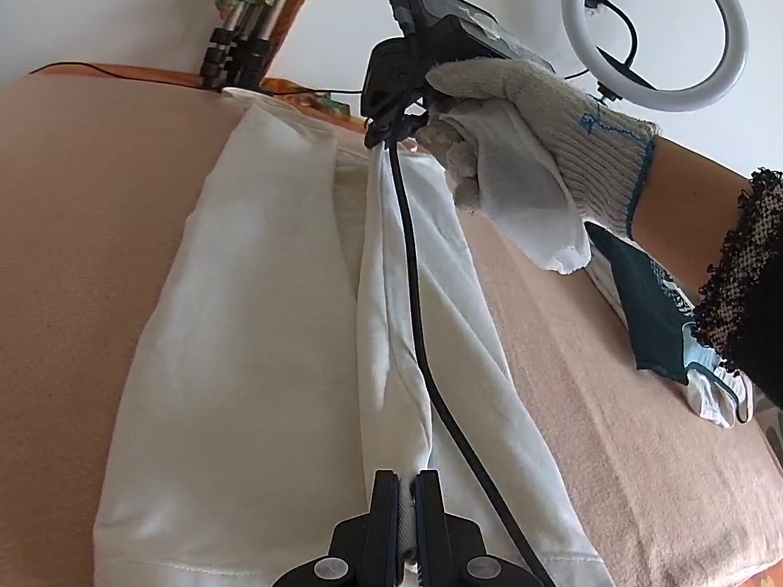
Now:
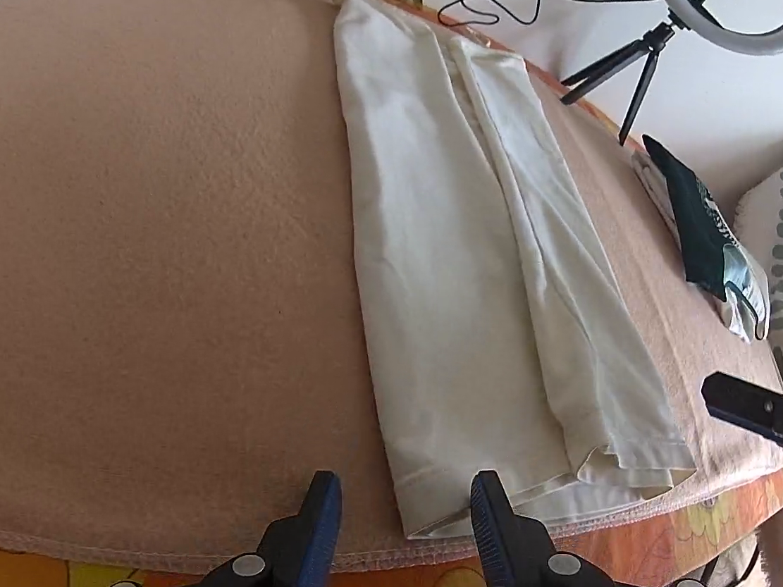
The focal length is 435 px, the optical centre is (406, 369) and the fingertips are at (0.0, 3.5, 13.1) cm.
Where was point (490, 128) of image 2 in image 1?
[374, 221]
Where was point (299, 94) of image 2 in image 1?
[160, 200]
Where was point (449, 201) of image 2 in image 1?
[278, 296]
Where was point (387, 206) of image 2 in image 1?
[183, 296]
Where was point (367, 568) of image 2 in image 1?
out of view
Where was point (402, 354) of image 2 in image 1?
[133, 439]
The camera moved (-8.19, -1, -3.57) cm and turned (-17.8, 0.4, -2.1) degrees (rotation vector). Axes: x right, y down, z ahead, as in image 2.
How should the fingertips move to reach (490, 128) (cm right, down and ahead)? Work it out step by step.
Same point in image 1: (374, 221)
Lens distortion: too large to triangulate
Depth ≈ 26.0 cm
Right of the camera ≈ 5.7 cm
Down from the camera ≈ -16.4 cm
From the fingertips = (right, down, depth) - fingertips = (5.7, -16.4, 26.0) - (0.0, 3.5, 13.1) = (5.7, -19.9, 12.9) cm
Would the fingertips close on that exact spot? no
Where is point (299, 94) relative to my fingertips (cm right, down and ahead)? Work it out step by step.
Same point in image 1: (160, 200)
Lens distortion: too large to triangulate
Depth ≈ 20.5 cm
Right of the camera ≈ -6.1 cm
Down from the camera ≈ -15.6 cm
From the fingertips = (right, down, depth) - fingertips = (-6.1, -15.6, 20.5) - (0.0, 3.5, 13.1) = (-6.1, -19.1, 7.4) cm
Would the fingertips close on that exact spot? no
